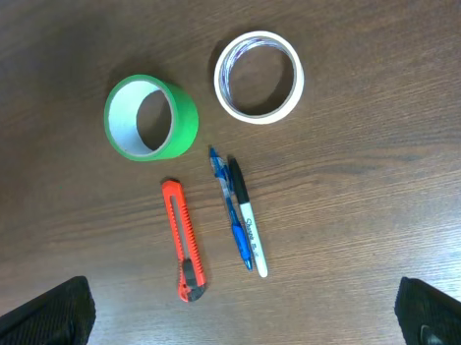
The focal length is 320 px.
**Question:** Does a 4 cm opening suffice to grasp the white tape roll at pixel (x=256, y=38) across its width? True or false?
**Answer:** false

